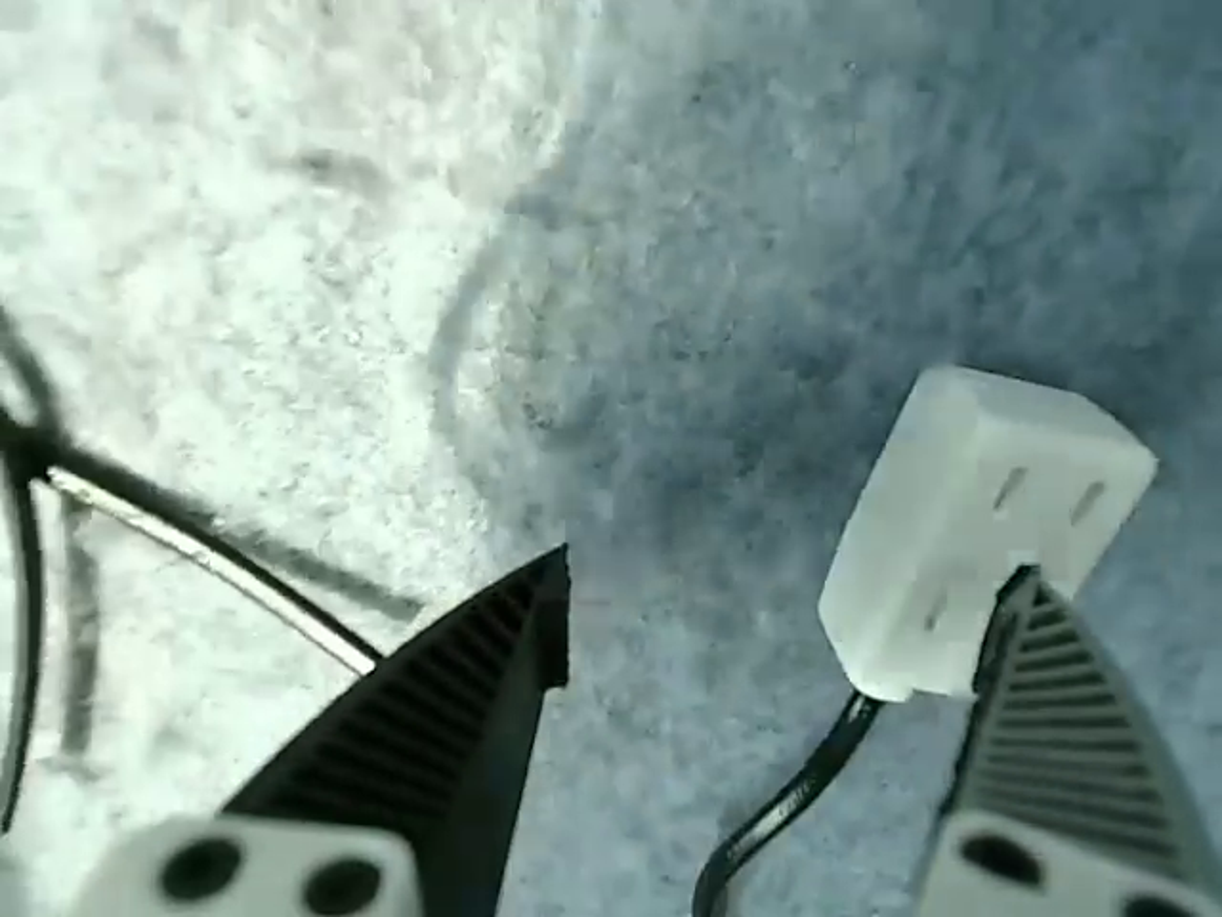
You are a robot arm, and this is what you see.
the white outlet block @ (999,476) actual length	5 cm
